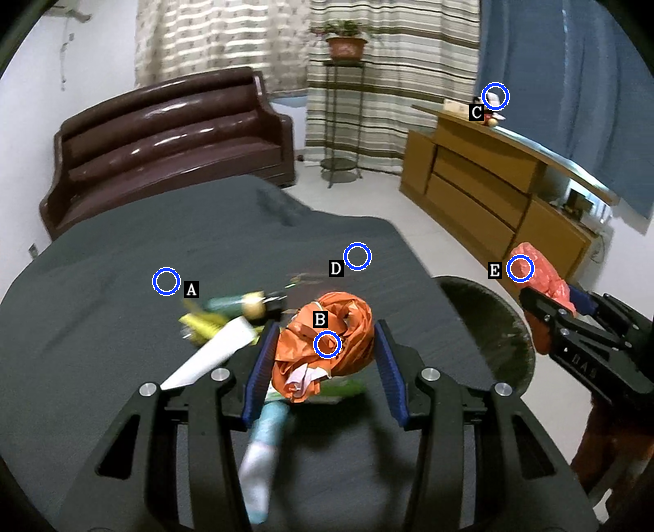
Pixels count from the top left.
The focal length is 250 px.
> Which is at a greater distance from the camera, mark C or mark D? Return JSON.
{"result": "mark C"}
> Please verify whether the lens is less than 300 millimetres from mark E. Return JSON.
{"result": true}
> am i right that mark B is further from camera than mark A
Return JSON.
{"result": false}
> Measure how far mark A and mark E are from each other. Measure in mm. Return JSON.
{"result_mm": 338}
